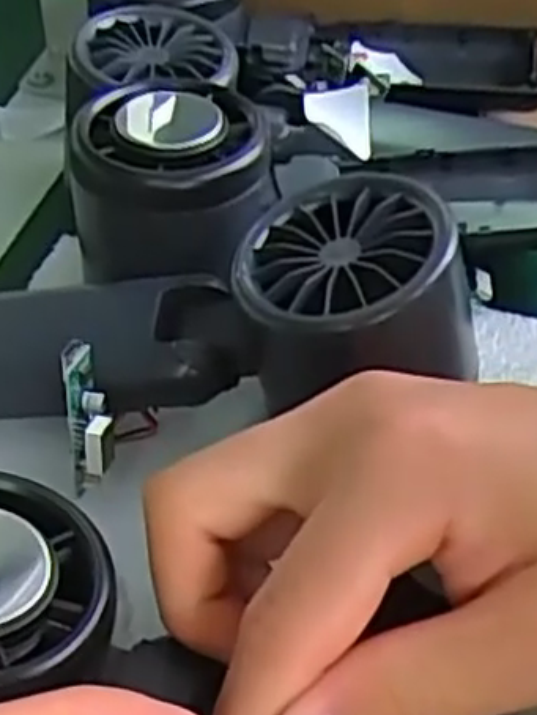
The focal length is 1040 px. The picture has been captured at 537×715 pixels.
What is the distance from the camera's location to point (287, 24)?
1.337 feet

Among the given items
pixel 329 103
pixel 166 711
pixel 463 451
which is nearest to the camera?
pixel 166 711

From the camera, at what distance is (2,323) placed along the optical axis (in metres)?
0.29

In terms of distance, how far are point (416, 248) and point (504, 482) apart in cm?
8.1

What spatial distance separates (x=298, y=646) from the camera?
181 mm

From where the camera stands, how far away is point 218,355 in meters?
0.27

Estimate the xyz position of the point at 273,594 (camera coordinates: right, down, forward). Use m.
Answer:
(0.001, 0.043, 0.184)

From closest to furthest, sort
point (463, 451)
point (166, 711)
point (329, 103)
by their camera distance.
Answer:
point (166, 711) < point (463, 451) < point (329, 103)

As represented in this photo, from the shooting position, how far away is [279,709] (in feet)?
0.58

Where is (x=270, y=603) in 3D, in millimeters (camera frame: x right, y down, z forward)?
(0, 44, 183)

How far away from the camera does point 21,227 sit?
0.37 m

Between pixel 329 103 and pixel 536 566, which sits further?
pixel 329 103

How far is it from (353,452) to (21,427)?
0.12 m

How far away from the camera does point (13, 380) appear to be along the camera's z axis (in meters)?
0.28

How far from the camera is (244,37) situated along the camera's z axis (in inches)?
15.66

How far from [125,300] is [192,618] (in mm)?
111

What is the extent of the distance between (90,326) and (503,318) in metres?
0.12

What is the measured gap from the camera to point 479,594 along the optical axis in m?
0.19

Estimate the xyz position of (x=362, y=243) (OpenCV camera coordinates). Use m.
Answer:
(0.022, -0.026, 0.259)

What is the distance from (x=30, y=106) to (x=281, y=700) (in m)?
0.31

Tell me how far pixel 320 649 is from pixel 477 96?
25.9 cm

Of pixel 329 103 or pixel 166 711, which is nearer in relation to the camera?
pixel 166 711
